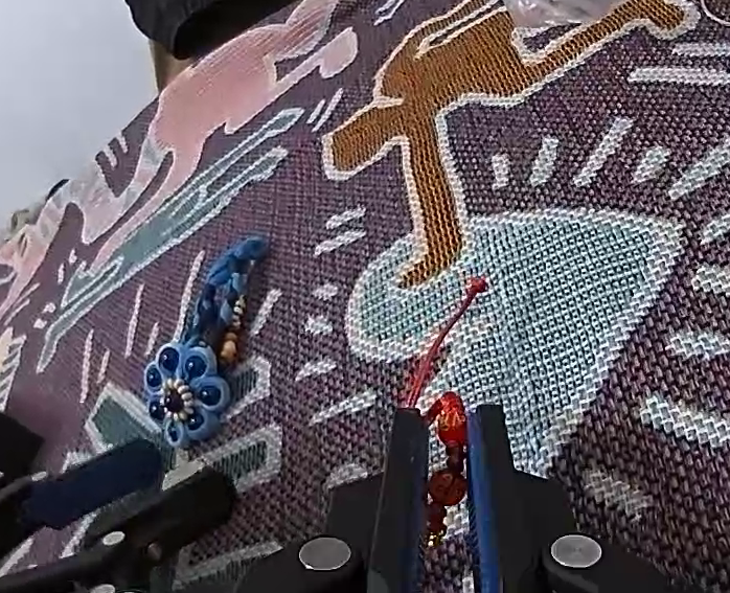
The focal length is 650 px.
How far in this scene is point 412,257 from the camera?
0.733ft

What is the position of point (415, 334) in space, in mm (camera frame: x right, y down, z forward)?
(16, 12, 201)

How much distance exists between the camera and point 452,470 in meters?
0.13

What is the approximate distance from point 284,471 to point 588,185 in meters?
0.13

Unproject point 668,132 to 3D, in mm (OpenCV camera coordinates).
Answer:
(95, -52, 183)

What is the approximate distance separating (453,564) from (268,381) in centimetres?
10.9

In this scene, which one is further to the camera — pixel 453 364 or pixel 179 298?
pixel 179 298

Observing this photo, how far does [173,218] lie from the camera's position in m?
0.38

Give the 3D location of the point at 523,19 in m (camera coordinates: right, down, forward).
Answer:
(0.064, -0.114, 0.243)

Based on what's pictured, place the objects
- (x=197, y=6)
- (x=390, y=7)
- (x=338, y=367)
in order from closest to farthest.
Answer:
1. (x=338, y=367)
2. (x=390, y=7)
3. (x=197, y=6)

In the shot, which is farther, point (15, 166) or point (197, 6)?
point (15, 166)

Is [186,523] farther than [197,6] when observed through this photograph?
No

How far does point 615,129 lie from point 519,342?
0.277ft

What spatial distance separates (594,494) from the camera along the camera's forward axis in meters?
0.13

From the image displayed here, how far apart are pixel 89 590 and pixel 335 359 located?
110 millimetres

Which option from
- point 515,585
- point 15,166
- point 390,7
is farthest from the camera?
point 15,166

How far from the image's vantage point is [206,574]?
0.19 metres

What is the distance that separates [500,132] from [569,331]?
101 mm

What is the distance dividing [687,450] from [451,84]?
7.94 inches

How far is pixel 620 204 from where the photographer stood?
0.18 m

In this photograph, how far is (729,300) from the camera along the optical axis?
0.14m

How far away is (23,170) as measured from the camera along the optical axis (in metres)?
1.89

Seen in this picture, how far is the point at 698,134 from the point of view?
175 millimetres
